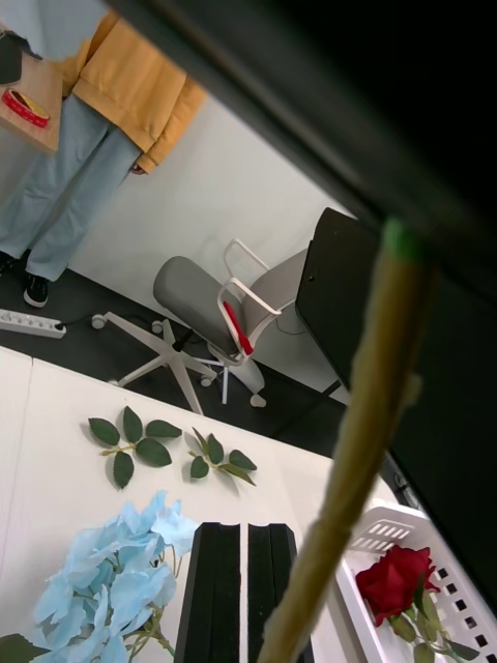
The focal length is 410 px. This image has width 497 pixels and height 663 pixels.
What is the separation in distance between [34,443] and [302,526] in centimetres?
43.7

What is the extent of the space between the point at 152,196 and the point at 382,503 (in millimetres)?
1712

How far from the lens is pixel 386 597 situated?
0.571 metres

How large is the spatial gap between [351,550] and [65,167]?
1585 millimetres

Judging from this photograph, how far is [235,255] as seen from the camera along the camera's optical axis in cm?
220.2

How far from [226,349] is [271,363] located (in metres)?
1.311

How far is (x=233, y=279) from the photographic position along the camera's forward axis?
58.81 inches

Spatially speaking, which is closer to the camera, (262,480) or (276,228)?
(262,480)

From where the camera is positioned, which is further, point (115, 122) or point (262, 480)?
point (115, 122)

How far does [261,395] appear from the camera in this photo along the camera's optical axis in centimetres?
262.1

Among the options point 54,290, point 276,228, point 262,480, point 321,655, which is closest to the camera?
point 321,655

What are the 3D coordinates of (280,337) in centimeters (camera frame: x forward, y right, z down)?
(279.4, 23.2, 3.7)

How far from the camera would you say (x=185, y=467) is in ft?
1.839

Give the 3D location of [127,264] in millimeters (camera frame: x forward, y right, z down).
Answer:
(2123, -619, -351)

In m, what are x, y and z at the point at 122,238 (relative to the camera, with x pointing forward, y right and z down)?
(2.022, -0.616, -0.464)

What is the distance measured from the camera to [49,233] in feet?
5.530

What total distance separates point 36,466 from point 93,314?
5.440 ft

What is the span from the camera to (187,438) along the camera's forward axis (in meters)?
0.606

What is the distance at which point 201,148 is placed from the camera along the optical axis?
1847mm

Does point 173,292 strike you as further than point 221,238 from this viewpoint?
No

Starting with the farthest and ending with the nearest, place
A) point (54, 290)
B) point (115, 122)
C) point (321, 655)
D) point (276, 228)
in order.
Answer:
1. point (276, 228)
2. point (54, 290)
3. point (115, 122)
4. point (321, 655)

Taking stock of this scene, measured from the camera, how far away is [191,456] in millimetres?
583

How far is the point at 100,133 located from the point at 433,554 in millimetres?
1634
